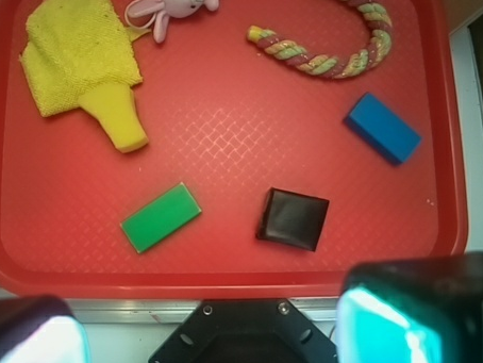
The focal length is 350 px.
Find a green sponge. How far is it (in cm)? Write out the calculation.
Location: (161, 217)
Edge pixels: (129, 239), (192, 197)
Span in the image = √((192 − 129)² + (239 − 197)²) = 76 px
Physical span ≈ 6.0 cm
Depth = focal length × physical span / span in the image = 350 × 6.0 / 76 = 27.6 cm
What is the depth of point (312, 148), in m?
0.296
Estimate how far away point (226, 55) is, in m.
0.301
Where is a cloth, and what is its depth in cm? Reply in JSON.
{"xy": [79, 50], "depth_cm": 27.9}
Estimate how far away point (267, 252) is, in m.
0.288
